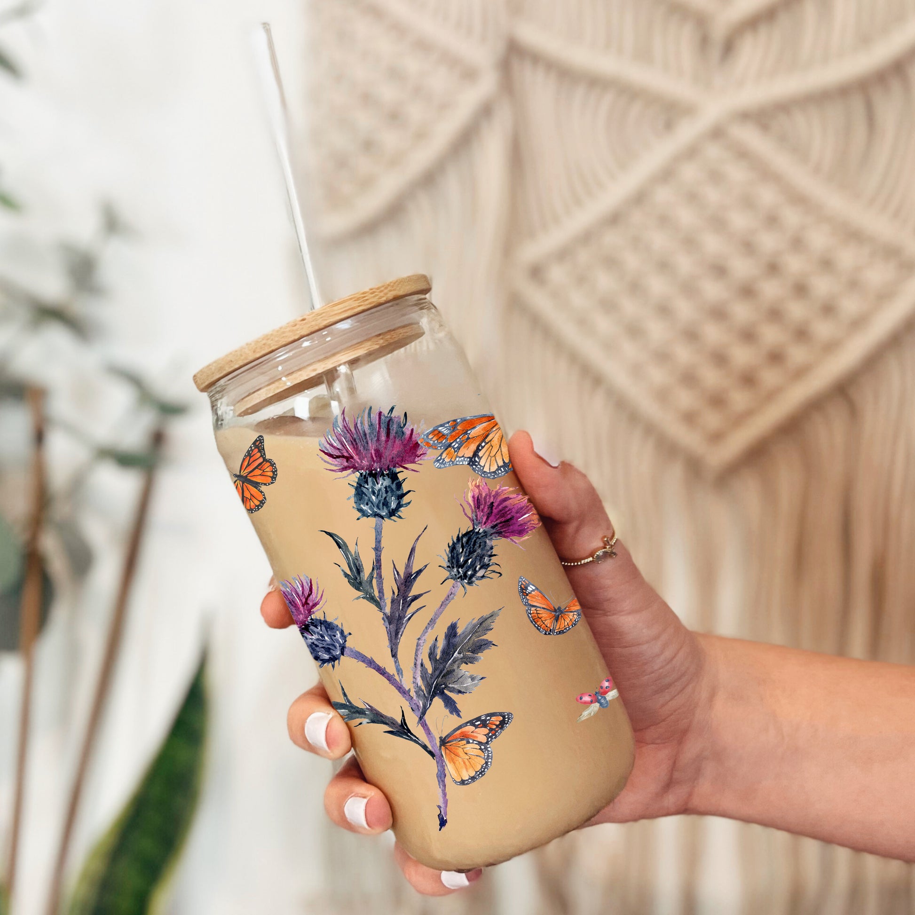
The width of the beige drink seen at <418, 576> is 7 cm.
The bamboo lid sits 26 cm from the camera.
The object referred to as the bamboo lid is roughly 6 cm long.
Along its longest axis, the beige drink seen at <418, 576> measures 14 cm.
